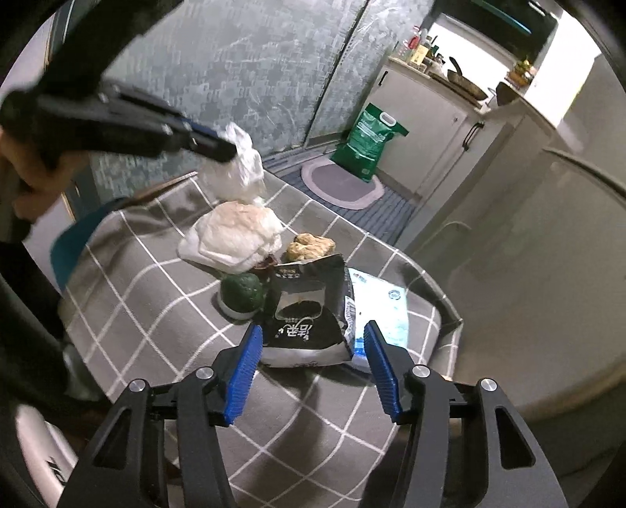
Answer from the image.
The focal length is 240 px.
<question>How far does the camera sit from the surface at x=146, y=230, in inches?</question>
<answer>About 6 inches.</answer>
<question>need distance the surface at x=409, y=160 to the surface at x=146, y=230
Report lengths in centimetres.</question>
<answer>It's about 140 centimetres.</answer>
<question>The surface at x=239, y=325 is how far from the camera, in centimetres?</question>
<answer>15 centimetres from the camera.</answer>
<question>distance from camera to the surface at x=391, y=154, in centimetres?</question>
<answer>Roughly 127 centimetres.</answer>
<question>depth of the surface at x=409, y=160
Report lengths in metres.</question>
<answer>I'd say 1.23 metres.</answer>
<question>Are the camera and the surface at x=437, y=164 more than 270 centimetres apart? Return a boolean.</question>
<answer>False</answer>
